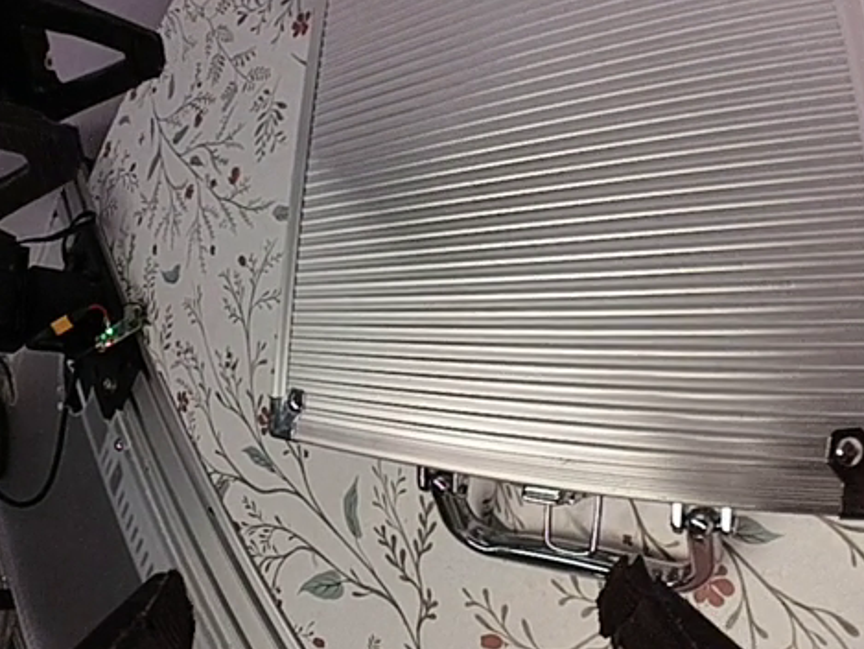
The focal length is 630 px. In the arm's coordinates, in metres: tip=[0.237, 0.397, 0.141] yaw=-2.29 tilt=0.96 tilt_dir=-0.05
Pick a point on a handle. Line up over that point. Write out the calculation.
Handle: at (549, 554)
Spot straight below the gripper: (656, 510)
Gap right in the image: about -0.041 m
Gap up in the image: about -0.016 m
Image right, in the arm's axes = (cos(yaw), sin(yaw)) = (cos(-2.29), sin(-2.29)) = (-0.659, -0.752)
Image up, in the arm's axes = (-sin(yaw), cos(yaw)) = (0.752, -0.659)
Move = gap right * image right + gap up * image up = -0.041 * (-0.659, -0.752) + (-0.016) * (0.752, -0.659) = (0.015, 0.041) m
Target = tip + move = (0.237, 0.397) + (0.015, 0.041) = (0.252, 0.438) m
Length of the move = sqrt(0.015^2 + 0.041^2) = 0.044 m
Lined up before moving (within 0.02 m)? 0.044 >= 0.02, so no
